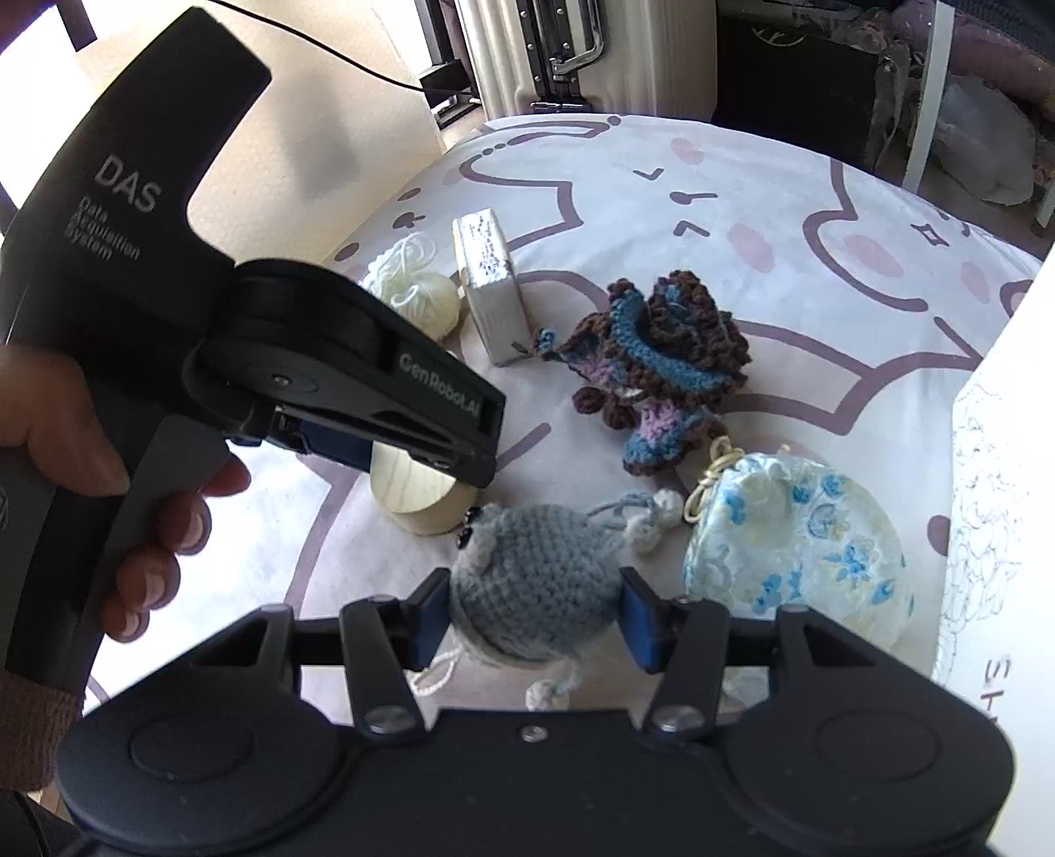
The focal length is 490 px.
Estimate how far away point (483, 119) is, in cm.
61.4
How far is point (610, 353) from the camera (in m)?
0.18
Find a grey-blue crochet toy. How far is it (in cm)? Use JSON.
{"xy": [536, 581], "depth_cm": 11.5}
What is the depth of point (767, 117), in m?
0.60
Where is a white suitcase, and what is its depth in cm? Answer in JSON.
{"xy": [540, 55], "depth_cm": 39.4}
